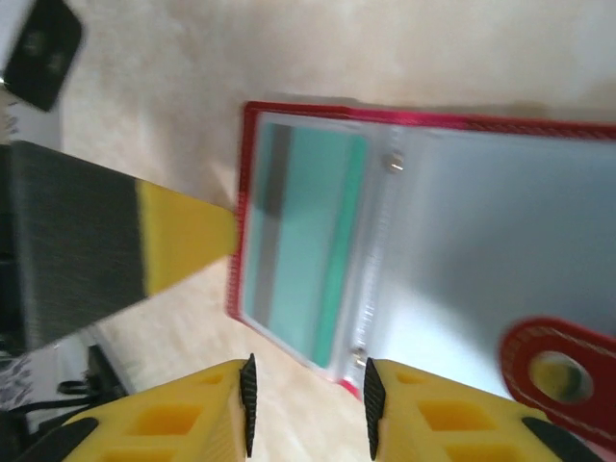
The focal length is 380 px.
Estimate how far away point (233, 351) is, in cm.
21.0
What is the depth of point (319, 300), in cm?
14.2
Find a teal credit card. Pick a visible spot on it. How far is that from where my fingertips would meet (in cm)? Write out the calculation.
Where the fingertips would meet: at (310, 378), depth: about 9.3 cm
Teal credit card: at (309, 168), depth: about 14.2 cm
Forward = object depth - fingertip depth = 14.2 - 9.3 = 4.9 cm
Right of the fingertips: about 0.0 cm
Down from the fingertips: about -6.0 cm
Straight-line distance = sqrt(forward^2 + right^2 + down^2) = sqrt(4.9^2 + 0.0^2 + (-6.0)^2) = 7.7 cm
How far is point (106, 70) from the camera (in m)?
0.319
